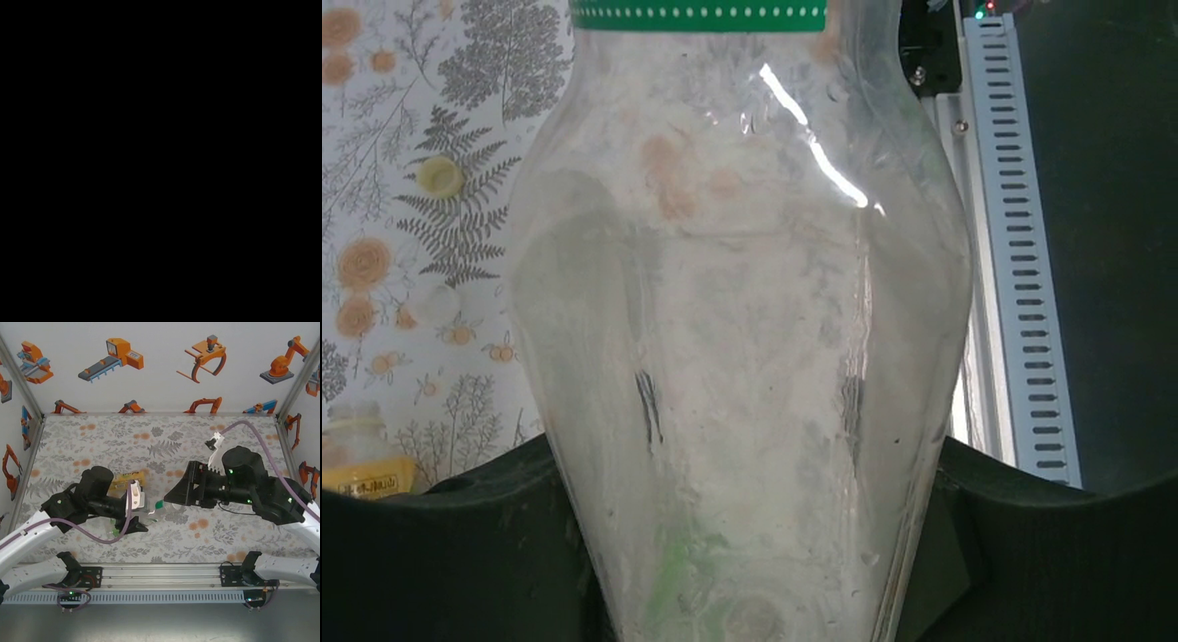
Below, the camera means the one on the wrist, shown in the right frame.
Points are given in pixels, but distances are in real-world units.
The segment joining point (342,372) and point (997,299) has a length of 46.9 cm.
Of the two, point (415,66) and point (997,299), the farther is point (415,66).
The estimated depth of point (342,372) from the camera is 37.1 cm.
The z-distance from the camera to point (1177,307) is 36.3 cm.
From the viewpoint of this photo, point (1052,263) is 37.2 cm away.
